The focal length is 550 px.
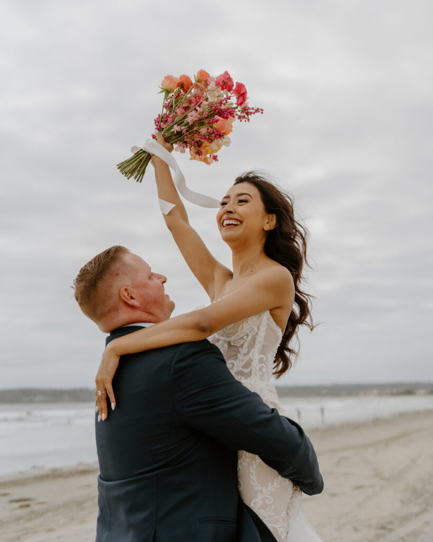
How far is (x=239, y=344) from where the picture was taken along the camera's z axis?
9.93ft

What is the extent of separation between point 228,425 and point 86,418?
89.8ft

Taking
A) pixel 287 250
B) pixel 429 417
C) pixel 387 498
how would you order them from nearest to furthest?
1. pixel 287 250
2. pixel 387 498
3. pixel 429 417

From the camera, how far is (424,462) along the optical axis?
14.6 m

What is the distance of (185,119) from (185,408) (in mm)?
2035

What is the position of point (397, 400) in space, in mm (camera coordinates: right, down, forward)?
(17642, 12613, 53250)

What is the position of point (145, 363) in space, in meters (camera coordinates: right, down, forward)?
(-0.31, 0.40, 2.38)

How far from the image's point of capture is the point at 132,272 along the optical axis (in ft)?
8.75

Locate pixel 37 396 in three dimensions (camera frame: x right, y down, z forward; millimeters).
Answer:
(-14182, 9965, 43312)

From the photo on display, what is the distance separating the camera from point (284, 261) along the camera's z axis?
3.53 m

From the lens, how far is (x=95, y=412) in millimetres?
2850

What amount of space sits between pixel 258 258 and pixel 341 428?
22.9 meters

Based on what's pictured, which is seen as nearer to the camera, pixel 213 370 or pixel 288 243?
pixel 213 370

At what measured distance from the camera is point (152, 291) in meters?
2.71

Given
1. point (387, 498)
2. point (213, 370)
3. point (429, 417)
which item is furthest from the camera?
point (429, 417)

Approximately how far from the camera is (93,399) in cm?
4806

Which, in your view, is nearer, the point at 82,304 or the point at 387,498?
the point at 82,304

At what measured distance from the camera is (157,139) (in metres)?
3.68

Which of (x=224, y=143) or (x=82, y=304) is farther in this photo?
(x=224, y=143)

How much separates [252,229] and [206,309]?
0.97 m

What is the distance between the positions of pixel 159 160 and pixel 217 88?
2.03 ft

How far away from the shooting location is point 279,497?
2.66 metres

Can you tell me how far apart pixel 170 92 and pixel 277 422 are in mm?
2344
